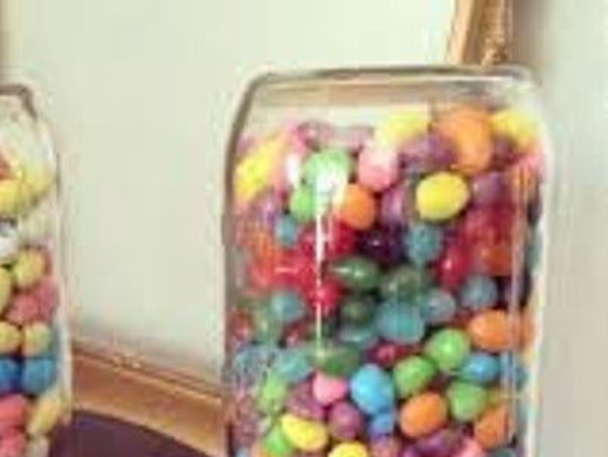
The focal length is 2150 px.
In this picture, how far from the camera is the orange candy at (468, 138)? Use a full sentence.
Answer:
From the viewpoint of this photo, the orange candy at (468, 138) is 24.4 inches away.
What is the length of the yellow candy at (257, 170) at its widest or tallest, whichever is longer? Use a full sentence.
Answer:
The actual length of the yellow candy at (257, 170) is close to 1.0 inches.
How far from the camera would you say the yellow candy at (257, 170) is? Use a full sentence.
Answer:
The estimated depth of the yellow candy at (257, 170) from the camera is 25.4 inches.
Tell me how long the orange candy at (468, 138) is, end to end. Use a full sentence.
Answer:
In real life, the orange candy at (468, 138) is about 0.8 inches long.
